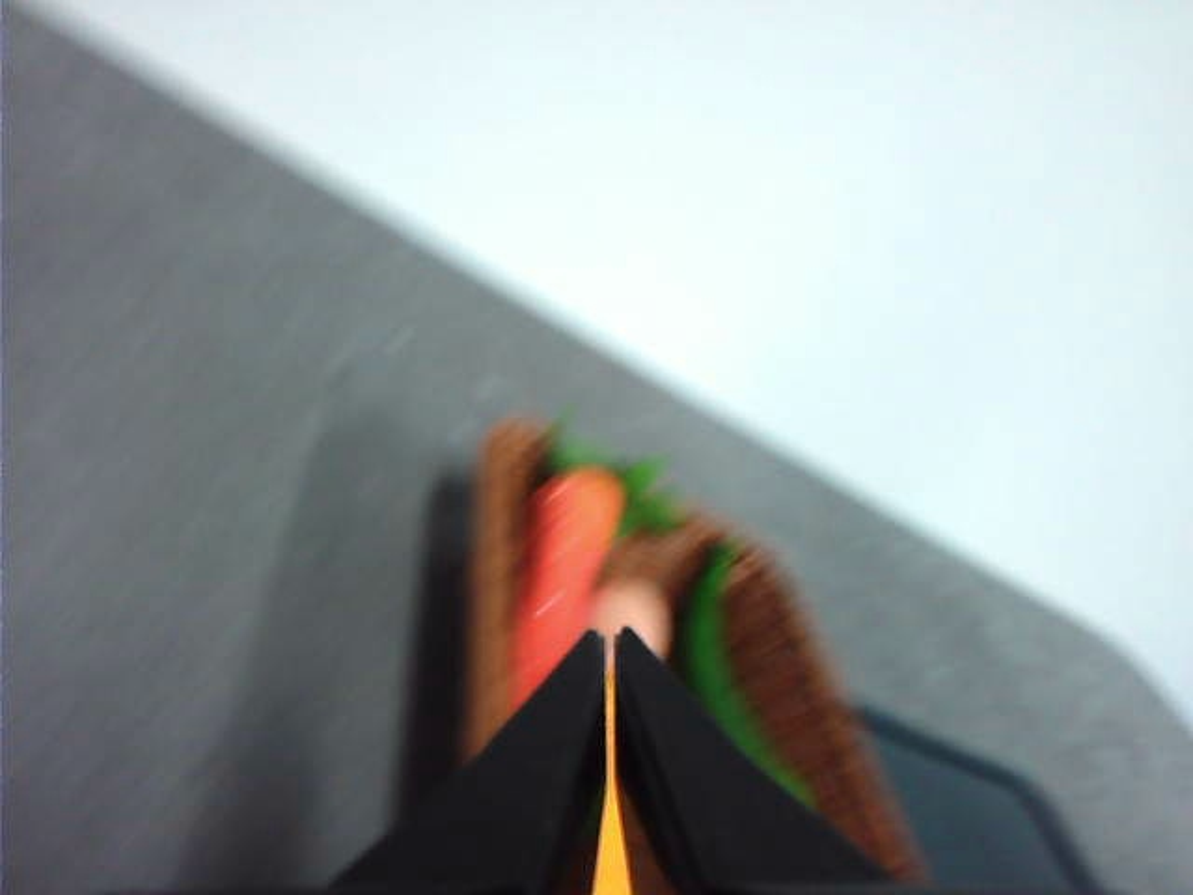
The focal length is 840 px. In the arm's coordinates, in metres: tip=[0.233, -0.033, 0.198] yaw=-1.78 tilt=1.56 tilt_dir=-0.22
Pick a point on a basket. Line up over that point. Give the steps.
Basket: at (785, 672)
Where the gripper would land: below the picture
Offset right in the picture ≈ 0.173 m
Offset up in the picture ≈ 0.251 m
Picture right, in the arm's axes = (cos(yaw), sin(yaw)) = (cos(-1.78), sin(-1.78)) = (-0.208, -0.978)
Picture up, in the arm's axes = (-sin(yaw), cos(yaw)) = (0.978, -0.208)
Move = offset right · picture right + offset up · picture up = 0.173 · (-0.208, -0.978) + 0.251 · (0.978, -0.208) = (0.209, -0.221) m
Goal = tip + move = (0.233, -0.033) + (0.209, -0.221) = (0.442, -0.254) m
Length of the move = √(0.209² + (-0.221)²) = 0.304 m
Lined up to begin with (within 0.02 m)? 0.304 ≥ 0.02, so no
